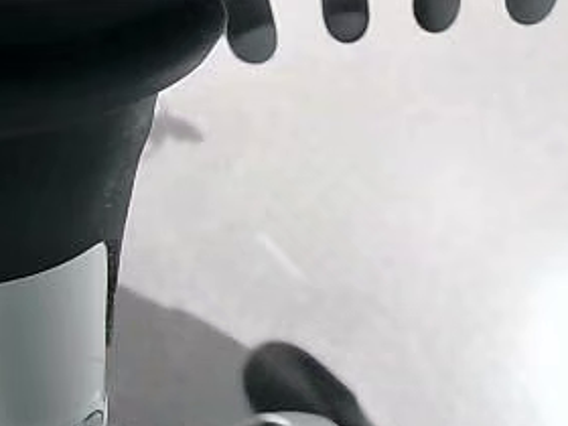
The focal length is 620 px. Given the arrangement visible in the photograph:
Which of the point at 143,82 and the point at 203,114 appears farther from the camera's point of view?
the point at 203,114

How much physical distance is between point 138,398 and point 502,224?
37.9 centimetres

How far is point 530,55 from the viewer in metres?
0.594

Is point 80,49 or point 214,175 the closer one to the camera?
point 80,49

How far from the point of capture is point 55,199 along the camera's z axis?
0.060 meters

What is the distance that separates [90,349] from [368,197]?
21.63 inches

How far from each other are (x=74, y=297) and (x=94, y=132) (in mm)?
19

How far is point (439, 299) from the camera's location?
59.2 cm

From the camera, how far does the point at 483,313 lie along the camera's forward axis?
0.582 m

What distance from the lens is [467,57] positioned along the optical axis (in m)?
0.607

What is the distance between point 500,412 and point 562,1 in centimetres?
41.0

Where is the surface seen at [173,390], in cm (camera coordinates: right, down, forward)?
(-9.8, 16.2, 63.3)

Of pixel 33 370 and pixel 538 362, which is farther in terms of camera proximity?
pixel 538 362

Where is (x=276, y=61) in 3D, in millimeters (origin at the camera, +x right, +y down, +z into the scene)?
(-7, -157, 645)

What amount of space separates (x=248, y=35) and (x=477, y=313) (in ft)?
1.654

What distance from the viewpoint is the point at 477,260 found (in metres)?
0.588

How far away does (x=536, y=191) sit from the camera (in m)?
0.581

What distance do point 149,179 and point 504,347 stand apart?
1.254ft

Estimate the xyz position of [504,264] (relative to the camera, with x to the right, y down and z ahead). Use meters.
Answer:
(0.210, 0.051, 0.582)

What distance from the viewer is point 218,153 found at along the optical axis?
2.124 feet

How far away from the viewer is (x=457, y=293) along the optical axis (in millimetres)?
589
